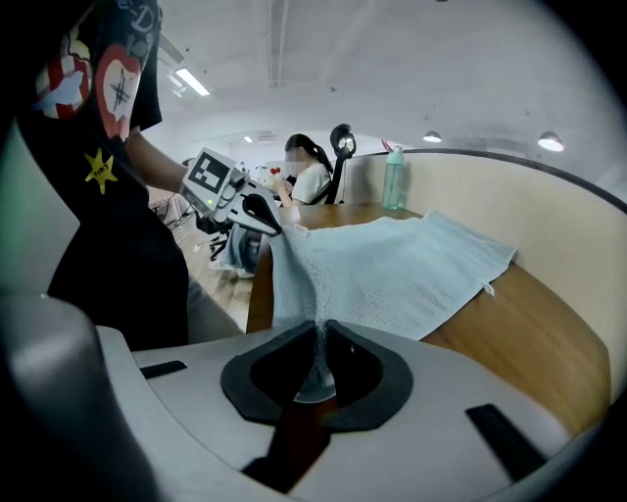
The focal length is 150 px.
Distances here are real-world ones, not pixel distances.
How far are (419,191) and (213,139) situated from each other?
16.816 feet

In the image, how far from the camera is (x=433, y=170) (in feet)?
1.443

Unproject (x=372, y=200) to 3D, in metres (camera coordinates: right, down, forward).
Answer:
(0.332, -0.307, 0.871)

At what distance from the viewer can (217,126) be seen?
2777 millimetres

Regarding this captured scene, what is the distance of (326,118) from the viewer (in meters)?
3.274

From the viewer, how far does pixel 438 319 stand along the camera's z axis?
13.1cm

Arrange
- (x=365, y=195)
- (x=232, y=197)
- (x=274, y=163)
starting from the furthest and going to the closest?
1. (x=274, y=163)
2. (x=365, y=195)
3. (x=232, y=197)

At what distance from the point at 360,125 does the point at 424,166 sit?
452.4 centimetres

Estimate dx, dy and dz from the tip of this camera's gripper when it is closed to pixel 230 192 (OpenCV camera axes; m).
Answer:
(-0.146, -0.151, 0.116)

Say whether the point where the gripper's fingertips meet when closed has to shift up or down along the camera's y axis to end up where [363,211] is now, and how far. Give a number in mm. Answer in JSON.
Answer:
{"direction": "up", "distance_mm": 204}

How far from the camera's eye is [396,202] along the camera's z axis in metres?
0.612

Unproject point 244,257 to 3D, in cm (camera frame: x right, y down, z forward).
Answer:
(-57.9, 6.0, 106.6)

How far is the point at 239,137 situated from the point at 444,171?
4.892 m

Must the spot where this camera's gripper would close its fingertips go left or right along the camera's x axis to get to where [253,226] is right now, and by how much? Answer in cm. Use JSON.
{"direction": "left", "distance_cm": 11.7}

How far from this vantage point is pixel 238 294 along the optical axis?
1095 mm

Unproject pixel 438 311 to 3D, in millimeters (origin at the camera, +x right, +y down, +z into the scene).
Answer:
(138, 72, 137)

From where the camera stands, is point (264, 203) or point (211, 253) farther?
point (211, 253)

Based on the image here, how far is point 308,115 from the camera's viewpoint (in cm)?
315.1

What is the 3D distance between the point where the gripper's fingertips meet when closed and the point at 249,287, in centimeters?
123.6

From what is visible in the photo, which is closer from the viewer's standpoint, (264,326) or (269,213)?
(264,326)

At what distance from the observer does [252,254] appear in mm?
1094

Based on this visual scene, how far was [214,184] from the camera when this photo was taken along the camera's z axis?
0.617ft

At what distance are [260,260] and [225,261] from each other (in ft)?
3.283

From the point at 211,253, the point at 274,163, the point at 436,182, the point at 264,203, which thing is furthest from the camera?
the point at 211,253

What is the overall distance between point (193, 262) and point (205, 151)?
1.955m

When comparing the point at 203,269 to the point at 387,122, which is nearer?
the point at 203,269

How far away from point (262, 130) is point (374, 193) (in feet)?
14.204
